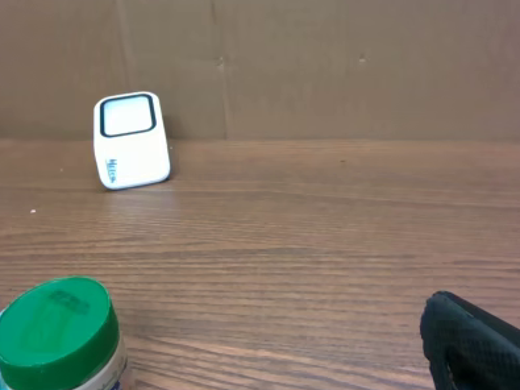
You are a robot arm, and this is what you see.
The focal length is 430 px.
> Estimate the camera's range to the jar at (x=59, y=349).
approx. 219 millimetres
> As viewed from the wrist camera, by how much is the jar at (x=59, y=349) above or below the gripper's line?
down: 111 millimetres
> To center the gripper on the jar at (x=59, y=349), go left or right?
left
